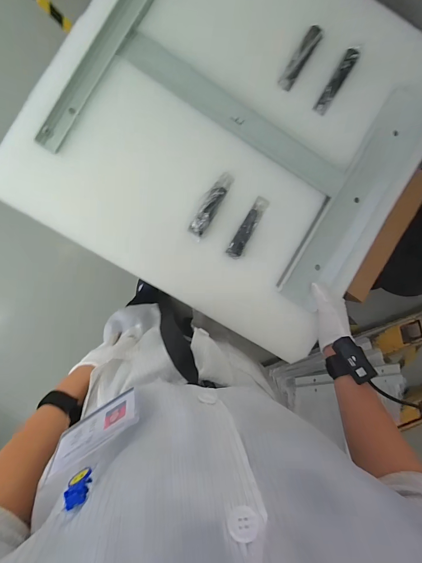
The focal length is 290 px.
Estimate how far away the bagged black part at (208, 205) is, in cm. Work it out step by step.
Opposite edges: (228, 173), (193, 235)
Physical size ~ 12.8 cm
Size in the image = sqrt((228 - 193)**2 + (235 - 173)**2) = 71 px
Distance from the camera = focal length * physical size / size in the image = 290 * 12.8 / 71 = 52.3 cm
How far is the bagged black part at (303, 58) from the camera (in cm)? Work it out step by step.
Opposite edges: (319, 26), (281, 88)
Physical size ~ 13.5 cm
Size in the image = sqrt((319 - 281)**2 + (88 - 26)**2) = 73 px
Distance from the camera = focal length * physical size / size in the image = 290 * 13.5 / 73 = 53.6 cm
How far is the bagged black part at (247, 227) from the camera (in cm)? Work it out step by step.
Opposite edges: (264, 198), (231, 257)
Physical size ~ 12.5 cm
Size in the image = sqrt((264 - 231)**2 + (257 - 198)**2) = 68 px
Distance from the camera = focal length * physical size / size in the image = 290 * 12.5 / 68 = 53.3 cm
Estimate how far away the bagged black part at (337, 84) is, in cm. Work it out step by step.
Opposite edges: (357, 47), (318, 113)
Physical size ~ 14.4 cm
Size in the image = sqrt((357 - 318)**2 + (113 - 47)**2) = 77 px
Distance from the camera = focal length * physical size / size in the image = 290 * 14.4 / 77 = 54.2 cm
